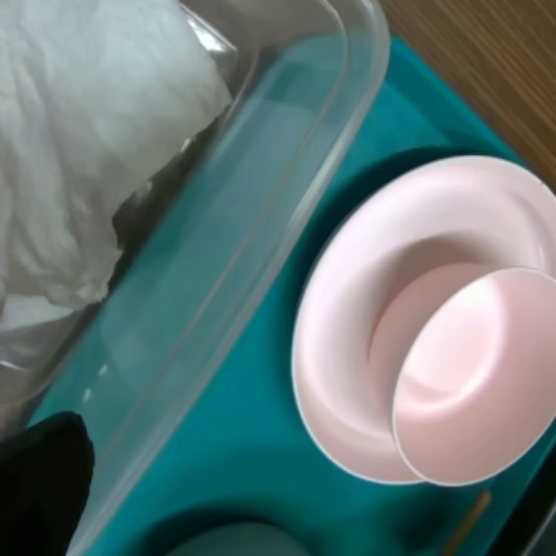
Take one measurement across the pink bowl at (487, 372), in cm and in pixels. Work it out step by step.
Physical size ≈ 12.4 cm
Opposite edges: (419, 475), (551, 279)
Size in the image = √((551 - 419)² + (475 - 279)²) = 236 px
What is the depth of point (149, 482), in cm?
26.9
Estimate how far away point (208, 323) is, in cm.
15.6
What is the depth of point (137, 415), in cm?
15.9
